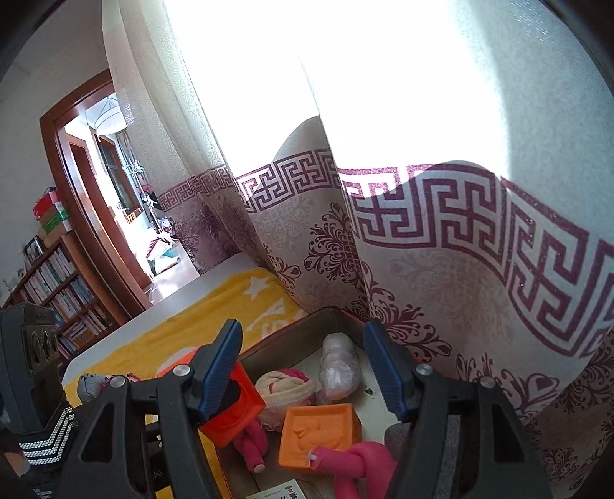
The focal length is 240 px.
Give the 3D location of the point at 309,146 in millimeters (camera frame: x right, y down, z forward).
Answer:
(8, -134, 251)

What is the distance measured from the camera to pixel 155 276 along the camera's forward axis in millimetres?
2834

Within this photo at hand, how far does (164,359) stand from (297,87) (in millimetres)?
473

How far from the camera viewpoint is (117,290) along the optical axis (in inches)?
55.53

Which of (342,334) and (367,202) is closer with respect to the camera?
(367,202)

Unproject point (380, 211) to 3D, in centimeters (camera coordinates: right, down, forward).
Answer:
(4.4, -2.8, 12.6)

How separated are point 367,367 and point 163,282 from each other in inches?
118.68

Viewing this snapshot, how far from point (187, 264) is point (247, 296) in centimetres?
273.8

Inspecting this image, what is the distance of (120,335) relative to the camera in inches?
19.37

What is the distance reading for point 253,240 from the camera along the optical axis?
51.1 cm

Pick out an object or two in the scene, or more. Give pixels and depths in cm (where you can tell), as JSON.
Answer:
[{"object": "bookshelf", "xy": [61, 295]}, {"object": "clear plastic bag", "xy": [340, 368]}, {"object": "box", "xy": [291, 332], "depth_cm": 25.7}]

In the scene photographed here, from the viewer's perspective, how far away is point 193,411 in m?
0.061

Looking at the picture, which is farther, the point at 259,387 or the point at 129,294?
the point at 129,294

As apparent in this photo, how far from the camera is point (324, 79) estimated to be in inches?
4.02

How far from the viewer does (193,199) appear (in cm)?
57.6

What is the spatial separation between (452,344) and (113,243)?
3028 mm

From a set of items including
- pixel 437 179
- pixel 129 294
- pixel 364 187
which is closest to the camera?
pixel 437 179

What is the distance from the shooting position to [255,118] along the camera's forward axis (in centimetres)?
22.9
